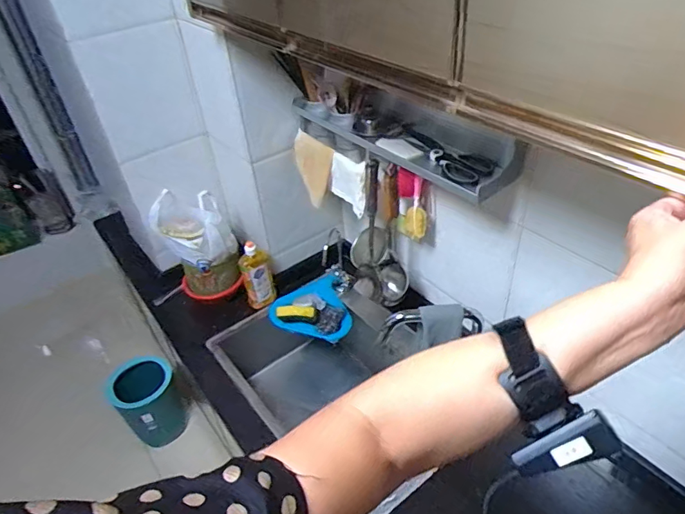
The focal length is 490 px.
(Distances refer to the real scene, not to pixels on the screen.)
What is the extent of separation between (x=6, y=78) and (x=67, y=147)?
37.8 cm

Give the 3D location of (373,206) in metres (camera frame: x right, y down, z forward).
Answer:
(0.068, -0.112, 1.087)

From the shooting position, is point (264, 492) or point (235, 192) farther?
point (235, 192)

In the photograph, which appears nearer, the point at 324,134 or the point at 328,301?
the point at 324,134

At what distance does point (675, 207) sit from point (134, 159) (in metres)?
1.160

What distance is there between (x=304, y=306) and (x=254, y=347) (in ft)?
0.747

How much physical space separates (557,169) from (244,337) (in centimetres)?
90.6

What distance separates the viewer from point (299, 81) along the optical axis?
1124mm

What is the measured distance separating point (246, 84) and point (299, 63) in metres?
0.131

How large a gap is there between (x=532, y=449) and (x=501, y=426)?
29mm

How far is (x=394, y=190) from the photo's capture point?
1.035 metres

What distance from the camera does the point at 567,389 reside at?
331 millimetres

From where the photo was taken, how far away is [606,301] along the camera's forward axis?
33.3cm

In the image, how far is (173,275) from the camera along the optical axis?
146.5 cm

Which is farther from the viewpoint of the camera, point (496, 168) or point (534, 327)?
point (496, 168)

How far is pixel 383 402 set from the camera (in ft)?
1.154

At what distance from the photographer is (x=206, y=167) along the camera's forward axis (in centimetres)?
139.1

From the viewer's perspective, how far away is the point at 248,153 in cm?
118.5

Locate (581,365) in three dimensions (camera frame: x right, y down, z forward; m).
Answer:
(0.160, 0.073, 0.328)

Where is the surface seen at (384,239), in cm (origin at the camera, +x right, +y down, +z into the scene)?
(10.0, -4.2, 116.0)

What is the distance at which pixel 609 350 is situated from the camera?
32.6cm

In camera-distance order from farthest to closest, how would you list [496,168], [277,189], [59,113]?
1. [59,113]
2. [277,189]
3. [496,168]

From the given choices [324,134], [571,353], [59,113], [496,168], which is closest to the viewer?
[571,353]
